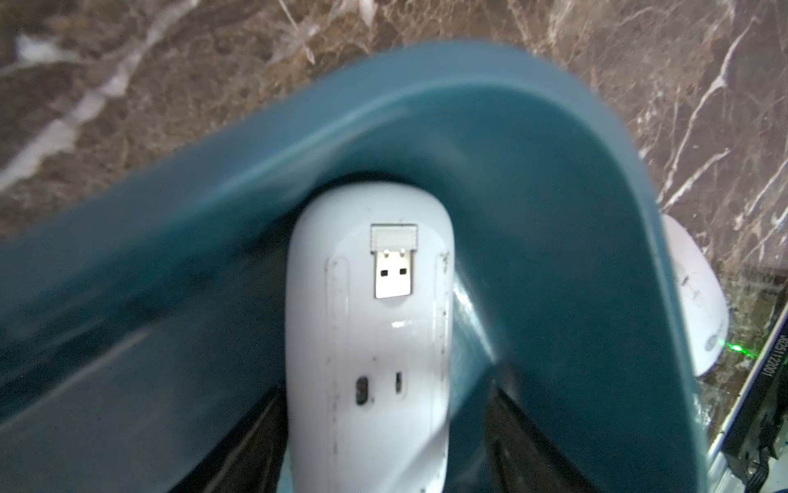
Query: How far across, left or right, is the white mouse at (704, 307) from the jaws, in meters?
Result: right 0.167m
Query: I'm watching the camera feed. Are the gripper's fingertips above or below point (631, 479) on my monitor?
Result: above
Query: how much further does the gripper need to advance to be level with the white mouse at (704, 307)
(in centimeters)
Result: 5.2cm
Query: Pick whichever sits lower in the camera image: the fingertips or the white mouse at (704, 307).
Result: the fingertips
